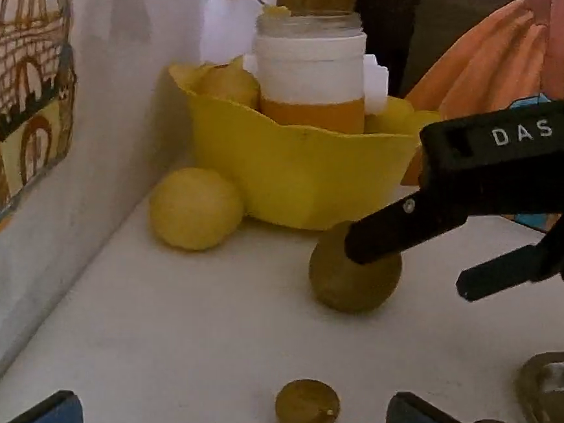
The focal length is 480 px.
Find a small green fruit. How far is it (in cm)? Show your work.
Location: (305, 407)
Edge pixels: (275, 409), (340, 409)
Size in pixels = 340 - 275 = 65 px
Physical size: about 2.9 cm
Distance = focal length * physical size / size in pixels = 480 * 2.9 / 65 = 21.4 cm
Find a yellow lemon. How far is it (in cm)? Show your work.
Location: (193, 210)
Edge pixels: (148, 209), (244, 209)
Size in pixels = 244 - 148 = 96 px
Physical size: about 6.4 cm
Distance = focal length * physical size / size in pixels = 480 * 6.4 / 96 = 32.0 cm
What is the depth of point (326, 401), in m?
0.206
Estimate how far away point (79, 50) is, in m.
0.207
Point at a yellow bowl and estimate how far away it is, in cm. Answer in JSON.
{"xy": [294, 168], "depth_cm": 30.3}
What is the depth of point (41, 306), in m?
0.237
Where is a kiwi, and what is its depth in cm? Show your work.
Location: (349, 278)
Edge pixels: (313, 249), (389, 297)
Size in pixels = sqrt((389 - 313)^2 + (297 - 249)^2) = 90 px
Physical size: about 5.5 cm
Distance = focal length * physical size / size in pixels = 480 * 5.5 / 90 = 29.3 cm
